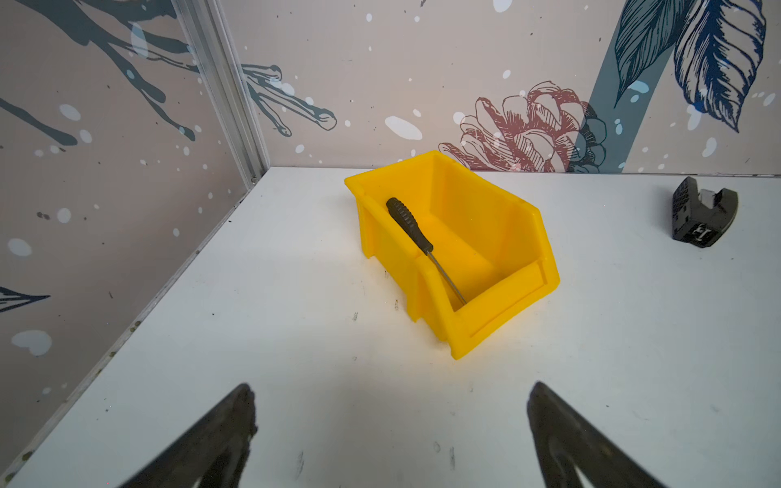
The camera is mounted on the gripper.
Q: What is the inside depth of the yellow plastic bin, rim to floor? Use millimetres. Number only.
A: 76
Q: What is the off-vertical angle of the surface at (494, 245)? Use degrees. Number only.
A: 2
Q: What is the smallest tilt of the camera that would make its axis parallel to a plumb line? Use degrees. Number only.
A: 48
